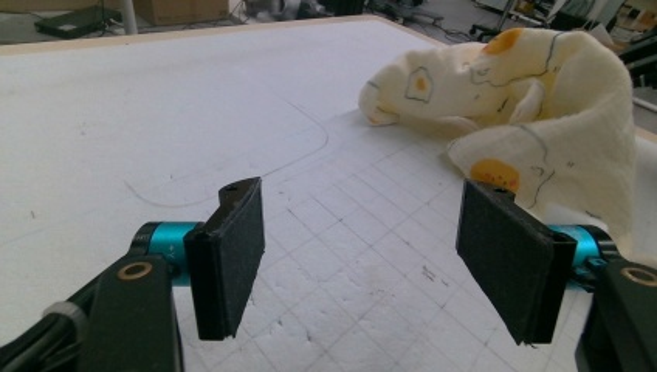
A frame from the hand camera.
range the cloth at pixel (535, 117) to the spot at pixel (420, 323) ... 7.0 inches
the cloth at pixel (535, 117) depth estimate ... 9.5 inches
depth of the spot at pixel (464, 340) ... 6.0 inches
